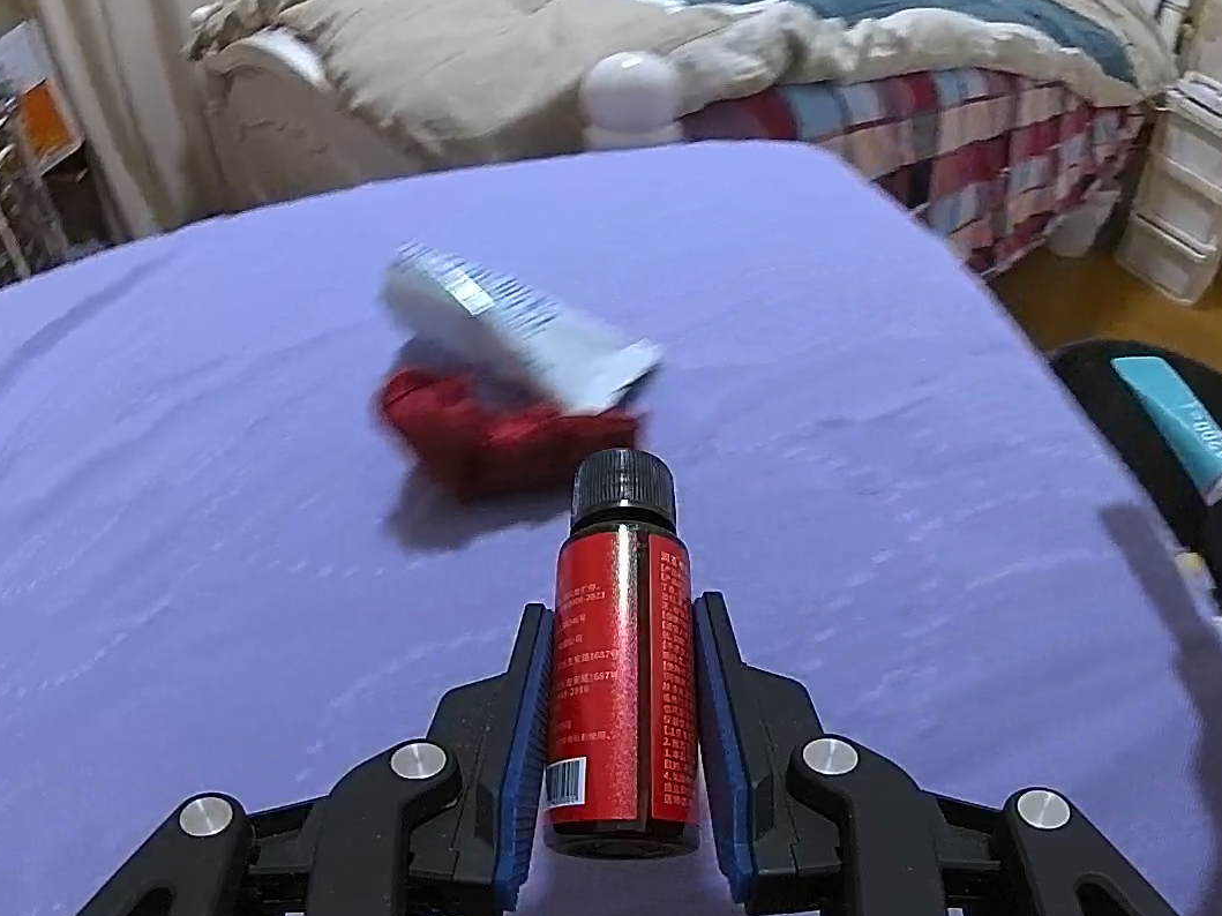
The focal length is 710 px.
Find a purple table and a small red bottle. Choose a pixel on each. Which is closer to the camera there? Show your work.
Purple table: pixel (92, 598), depth ≈ 17.2 cm
Small red bottle: pixel (617, 678), depth ≈ 9.9 cm
Comparison: 9.9 < 17.2
Closer: small red bottle
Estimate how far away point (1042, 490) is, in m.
0.187
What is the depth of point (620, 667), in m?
0.100
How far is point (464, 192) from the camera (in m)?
0.344
